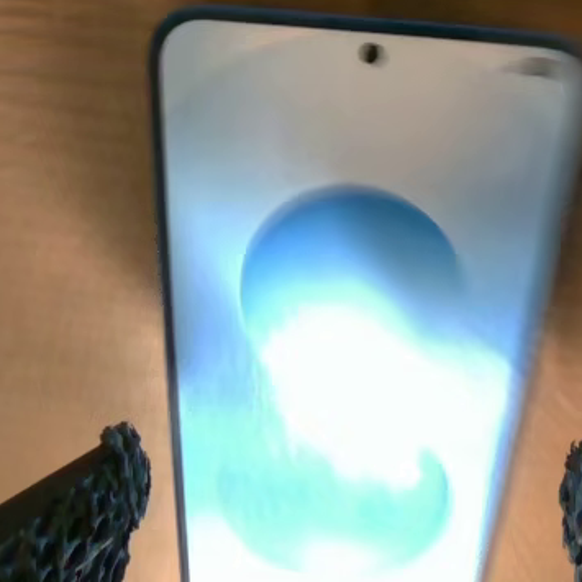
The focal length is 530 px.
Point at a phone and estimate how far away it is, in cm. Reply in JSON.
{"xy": [371, 140], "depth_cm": 10.1}
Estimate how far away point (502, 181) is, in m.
0.104
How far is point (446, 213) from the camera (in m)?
0.107
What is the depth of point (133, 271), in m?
0.116
